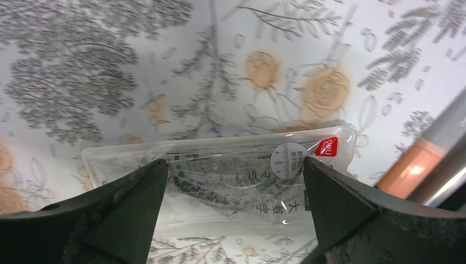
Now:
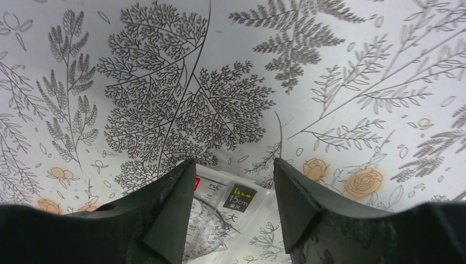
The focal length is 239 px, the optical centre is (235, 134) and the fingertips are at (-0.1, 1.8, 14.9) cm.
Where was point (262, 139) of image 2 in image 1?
[189, 21]
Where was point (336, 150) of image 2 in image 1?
[285, 38]
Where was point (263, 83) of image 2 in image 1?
out of view
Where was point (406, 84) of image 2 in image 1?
out of view
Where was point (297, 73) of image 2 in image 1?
out of view
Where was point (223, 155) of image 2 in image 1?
[143, 48]
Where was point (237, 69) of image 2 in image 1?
out of view
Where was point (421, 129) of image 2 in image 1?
[389, 4]
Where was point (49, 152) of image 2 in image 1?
out of view
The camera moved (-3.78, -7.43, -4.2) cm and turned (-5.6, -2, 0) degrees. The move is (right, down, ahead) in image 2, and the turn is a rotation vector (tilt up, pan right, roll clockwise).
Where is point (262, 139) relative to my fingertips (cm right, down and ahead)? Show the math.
Same point in image 1: (189, 21)
Lens distortion: small
With the camera's turn undone = (189, 21) rotated by (5.6, 2, 0) degrees = (195, -8)
Parallax in y = -8 - 139 = -147 px
Pixels from centre = -8 - 134 = -142 px
Depth = (focal length × move down - pixels from centre × move ahead) / parallax = (239 × (-7.43) - (-142) × (-4.2)) / (-147) = (-1775.77 - 596.4) / (-147) = -2372.17 / (-147) = 16.1 cm
Right of the camera = (x - centre x) × depth / focal length = (262 - 235) × 16.1 / 239 = 1.8 cm
Down from the camera = (y - centre y) × depth / focal length = (139 - 134) × 16.1 / 239 = 0.3 cm
Offset = (right, down, depth) - fingertips = (1.8, 0.3, 16.1) - (-0.1, 1.8, 14.9) = (1.9, -1.5, 1.2) cm
Would closing now pinch that exact spot? no
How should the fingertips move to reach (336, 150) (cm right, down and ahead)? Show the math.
Same point in image 1: (285, 38)
Lens distortion: small
With the camera's turn undone = (285, 38) rotated by (5.6, 2, 0) degrees = (296, 9)
Parallax in y = 9 - 150 = -141 px
Pixels from centre = 9 - 134 = -125 px
Depth = (focal length × move down - pixels from centre × move ahead) / parallax = (239 × (-7.43) - (-125) × (-4.2)) / (-141) = (-1775.77 - 525) / (-141) = -2300.77 / (-141) = 16.3 cm
Right of the camera = (x - centre x) × depth / focal length = (336 - 235) × 16.3 / 239 = 6.9 cm
Down from the camera = (y - centre y) × depth / focal length = (150 - 134) × 16.3 / 239 = 1.1 cm
Offset = (right, down, depth) - fingertips = (6.9, 1.1, 16.3) - (-0.1, 1.8, 14.9) = (7.0, -0.7, 1.4) cm
Would closing now pinch that exact spot? no
